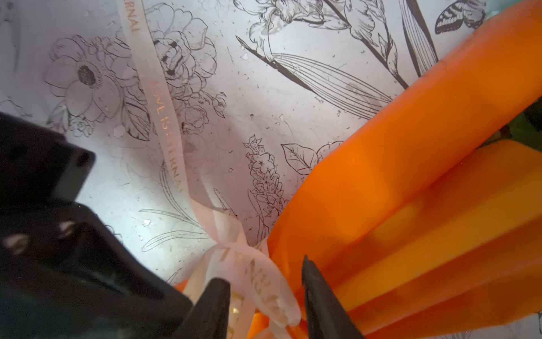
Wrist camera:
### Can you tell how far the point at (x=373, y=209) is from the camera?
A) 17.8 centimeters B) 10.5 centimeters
B

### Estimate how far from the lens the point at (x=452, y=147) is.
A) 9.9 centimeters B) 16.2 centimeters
A

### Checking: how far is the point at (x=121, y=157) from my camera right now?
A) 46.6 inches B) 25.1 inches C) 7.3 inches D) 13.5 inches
C

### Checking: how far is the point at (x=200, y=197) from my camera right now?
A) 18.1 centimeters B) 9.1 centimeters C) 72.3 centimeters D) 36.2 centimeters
A

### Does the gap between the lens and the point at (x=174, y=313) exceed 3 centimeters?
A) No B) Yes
B

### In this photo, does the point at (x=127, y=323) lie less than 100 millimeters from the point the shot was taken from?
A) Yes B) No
A

